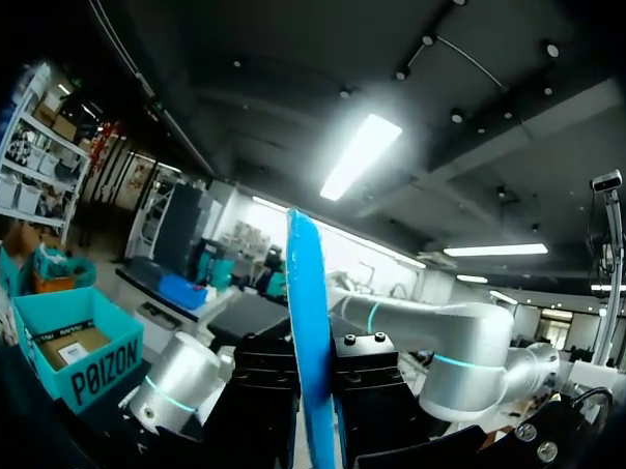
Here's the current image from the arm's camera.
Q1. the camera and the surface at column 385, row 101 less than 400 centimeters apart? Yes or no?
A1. Yes.

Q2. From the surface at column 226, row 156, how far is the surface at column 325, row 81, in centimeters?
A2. 289.8 centimeters.

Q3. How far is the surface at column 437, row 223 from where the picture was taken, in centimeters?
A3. 347.0 centimeters.

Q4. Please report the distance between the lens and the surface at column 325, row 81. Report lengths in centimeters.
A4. 186.8 centimeters.

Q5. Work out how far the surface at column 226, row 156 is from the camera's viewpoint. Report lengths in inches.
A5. 159.6 inches.

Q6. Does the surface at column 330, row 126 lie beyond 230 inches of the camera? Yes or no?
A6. No.

